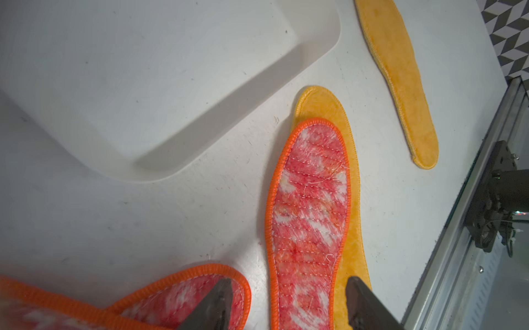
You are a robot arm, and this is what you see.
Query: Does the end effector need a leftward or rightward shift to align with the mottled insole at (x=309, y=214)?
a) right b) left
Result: a)
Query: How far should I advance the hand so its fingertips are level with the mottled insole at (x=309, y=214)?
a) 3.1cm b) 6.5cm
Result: b)
